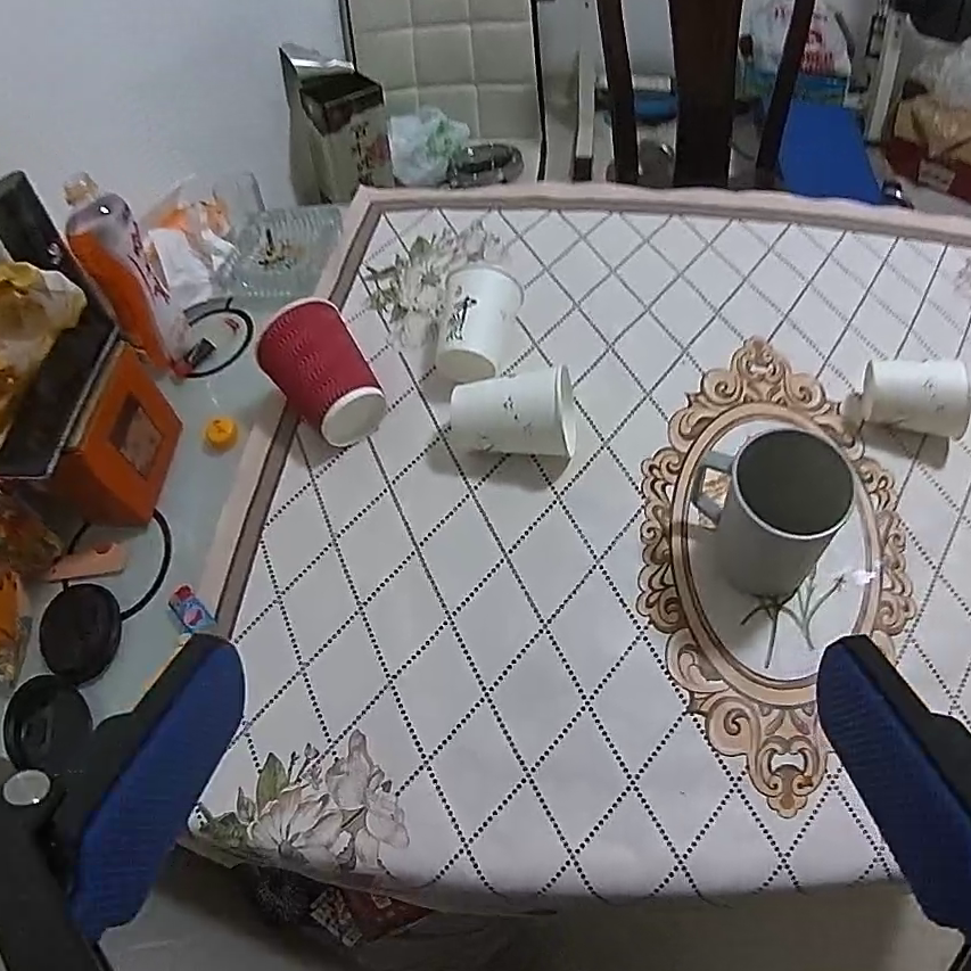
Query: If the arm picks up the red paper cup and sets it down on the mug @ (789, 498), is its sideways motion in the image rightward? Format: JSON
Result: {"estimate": "yes"}
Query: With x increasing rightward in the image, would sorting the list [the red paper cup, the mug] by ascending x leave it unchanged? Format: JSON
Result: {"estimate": "yes"}
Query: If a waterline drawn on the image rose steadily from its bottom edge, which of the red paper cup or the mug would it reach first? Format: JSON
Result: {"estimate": "the mug"}
